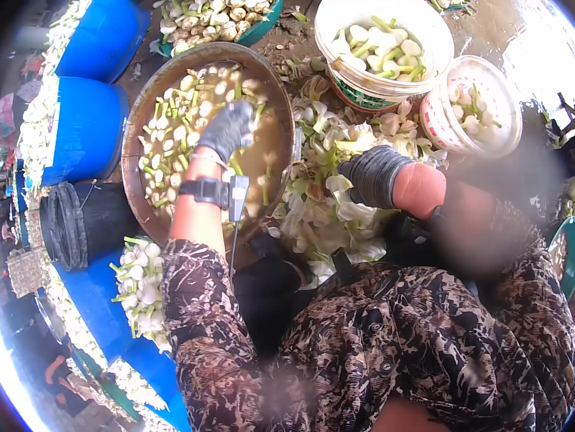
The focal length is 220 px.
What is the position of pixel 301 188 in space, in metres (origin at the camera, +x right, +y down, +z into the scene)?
(0.038, -0.075, 0.599)

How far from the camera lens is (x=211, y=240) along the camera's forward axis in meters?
0.303

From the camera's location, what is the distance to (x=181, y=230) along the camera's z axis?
0.269 m

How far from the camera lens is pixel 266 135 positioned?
0.539 meters

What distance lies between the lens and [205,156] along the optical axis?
281 millimetres

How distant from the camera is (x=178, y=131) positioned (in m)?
0.598

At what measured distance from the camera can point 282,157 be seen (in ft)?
1.782

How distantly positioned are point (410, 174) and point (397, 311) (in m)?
0.160

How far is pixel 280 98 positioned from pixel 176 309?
1.690 ft

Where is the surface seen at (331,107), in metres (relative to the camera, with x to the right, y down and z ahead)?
(0.134, -0.334, 0.616)

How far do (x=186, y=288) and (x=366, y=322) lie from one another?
21.5 centimetres

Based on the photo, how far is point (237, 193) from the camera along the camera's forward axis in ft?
1.028

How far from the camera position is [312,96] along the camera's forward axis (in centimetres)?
60.6

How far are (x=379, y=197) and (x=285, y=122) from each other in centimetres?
35.1

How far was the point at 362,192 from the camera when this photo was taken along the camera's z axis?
0.293 m

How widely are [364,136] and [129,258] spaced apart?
849 mm

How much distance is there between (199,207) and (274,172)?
0.998 feet

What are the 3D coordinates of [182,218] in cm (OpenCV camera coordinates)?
(-13.9, 0.3, 26.9)
